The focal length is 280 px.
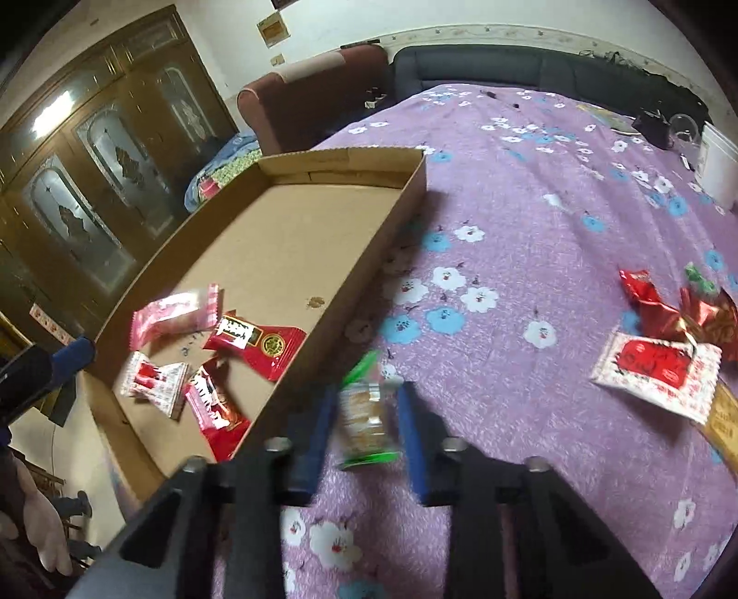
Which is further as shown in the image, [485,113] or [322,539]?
[485,113]

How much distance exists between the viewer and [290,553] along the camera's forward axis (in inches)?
3.85

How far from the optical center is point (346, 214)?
0.748 ft

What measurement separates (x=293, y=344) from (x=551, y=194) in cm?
23.0

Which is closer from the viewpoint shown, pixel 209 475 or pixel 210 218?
pixel 209 475

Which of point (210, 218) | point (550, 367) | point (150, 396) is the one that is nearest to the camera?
point (550, 367)

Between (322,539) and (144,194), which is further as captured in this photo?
(144,194)

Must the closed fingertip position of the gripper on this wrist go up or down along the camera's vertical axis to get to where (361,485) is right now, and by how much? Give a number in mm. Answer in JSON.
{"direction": "down", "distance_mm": 40}

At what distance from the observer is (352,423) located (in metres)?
0.112

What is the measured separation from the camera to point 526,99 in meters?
0.349

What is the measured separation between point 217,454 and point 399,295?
0.139 metres

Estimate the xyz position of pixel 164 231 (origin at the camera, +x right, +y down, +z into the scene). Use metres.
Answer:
(-2.101, -0.913, 2.353)

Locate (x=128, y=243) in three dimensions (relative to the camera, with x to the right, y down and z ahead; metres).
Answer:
(-2.373, -0.748, 2.057)

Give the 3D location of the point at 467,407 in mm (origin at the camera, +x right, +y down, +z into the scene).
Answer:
(48, 42, 122)

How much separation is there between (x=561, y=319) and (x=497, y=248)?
0.065 metres

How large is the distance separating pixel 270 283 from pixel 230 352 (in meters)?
0.059

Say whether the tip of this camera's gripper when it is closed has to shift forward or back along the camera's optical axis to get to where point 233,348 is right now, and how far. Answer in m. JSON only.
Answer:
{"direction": "forward", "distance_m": 0.026}

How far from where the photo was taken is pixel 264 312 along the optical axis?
0.185m

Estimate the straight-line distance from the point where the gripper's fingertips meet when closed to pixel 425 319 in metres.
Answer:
0.055

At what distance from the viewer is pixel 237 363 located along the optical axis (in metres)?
0.165

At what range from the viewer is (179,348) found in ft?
0.611

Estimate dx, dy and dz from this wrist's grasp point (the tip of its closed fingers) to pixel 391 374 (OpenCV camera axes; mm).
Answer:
(13, -8, 13)

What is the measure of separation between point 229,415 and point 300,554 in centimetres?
8.1

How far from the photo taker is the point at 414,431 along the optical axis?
0.086 m

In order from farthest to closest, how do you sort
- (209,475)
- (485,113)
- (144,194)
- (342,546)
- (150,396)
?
(144,194), (485,113), (150,396), (342,546), (209,475)

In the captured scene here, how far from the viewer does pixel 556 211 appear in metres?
0.170

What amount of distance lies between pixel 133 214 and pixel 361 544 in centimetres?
319.2
